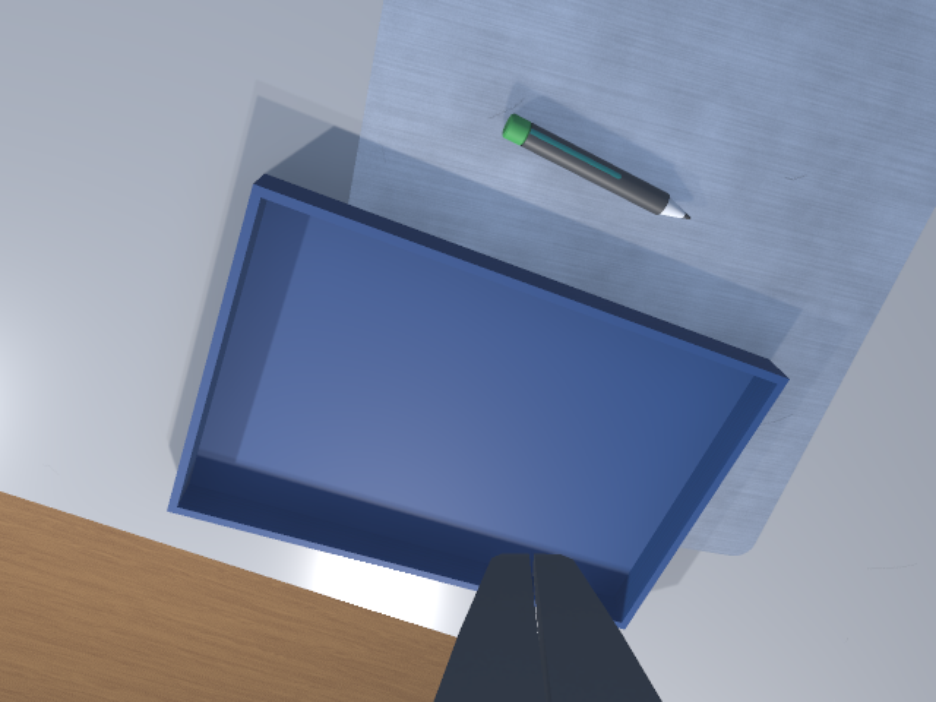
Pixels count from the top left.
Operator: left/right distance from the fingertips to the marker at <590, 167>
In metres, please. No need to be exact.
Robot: Right by 0.05 metres.
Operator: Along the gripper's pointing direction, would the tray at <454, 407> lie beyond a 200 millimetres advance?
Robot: Yep.
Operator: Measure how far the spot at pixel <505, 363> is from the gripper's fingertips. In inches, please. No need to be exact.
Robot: 11 inches.
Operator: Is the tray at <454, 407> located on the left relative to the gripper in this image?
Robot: Yep.
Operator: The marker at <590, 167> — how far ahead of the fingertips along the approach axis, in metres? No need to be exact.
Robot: 0.26 metres.
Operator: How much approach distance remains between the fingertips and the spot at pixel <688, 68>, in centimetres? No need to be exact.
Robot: 27 centimetres.
